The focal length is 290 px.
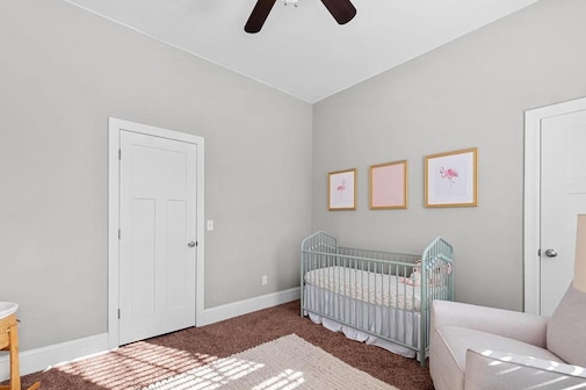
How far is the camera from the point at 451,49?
2.82 metres

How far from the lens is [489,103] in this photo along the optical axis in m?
2.62

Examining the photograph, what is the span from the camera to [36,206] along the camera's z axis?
1880mm

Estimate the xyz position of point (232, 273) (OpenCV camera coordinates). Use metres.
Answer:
(-0.69, 0.88, 3.11)

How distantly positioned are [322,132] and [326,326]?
95.9 inches

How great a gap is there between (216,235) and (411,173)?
2127 millimetres

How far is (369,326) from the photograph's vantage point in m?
2.60

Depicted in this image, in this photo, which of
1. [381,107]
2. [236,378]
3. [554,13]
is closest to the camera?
[236,378]

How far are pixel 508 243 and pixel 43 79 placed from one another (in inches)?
150

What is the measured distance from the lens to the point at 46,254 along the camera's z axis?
6.28ft

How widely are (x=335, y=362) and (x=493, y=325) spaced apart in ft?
3.49

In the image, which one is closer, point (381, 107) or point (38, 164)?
point (38, 164)

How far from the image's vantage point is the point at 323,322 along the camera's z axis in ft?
9.63

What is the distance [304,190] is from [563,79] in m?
2.59

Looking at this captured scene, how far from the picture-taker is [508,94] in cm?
253

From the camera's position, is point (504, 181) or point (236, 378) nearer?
point (236, 378)

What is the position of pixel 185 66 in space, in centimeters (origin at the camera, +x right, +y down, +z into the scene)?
(-109, -127, 279)

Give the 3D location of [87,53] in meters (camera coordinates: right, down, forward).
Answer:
(-1.66, -1.13, 2.18)

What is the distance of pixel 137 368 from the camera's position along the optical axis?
1966 millimetres

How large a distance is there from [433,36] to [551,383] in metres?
2.69

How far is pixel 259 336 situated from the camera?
2604 millimetres

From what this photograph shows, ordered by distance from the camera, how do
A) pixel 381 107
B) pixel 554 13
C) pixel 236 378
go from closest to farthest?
pixel 236 378, pixel 554 13, pixel 381 107
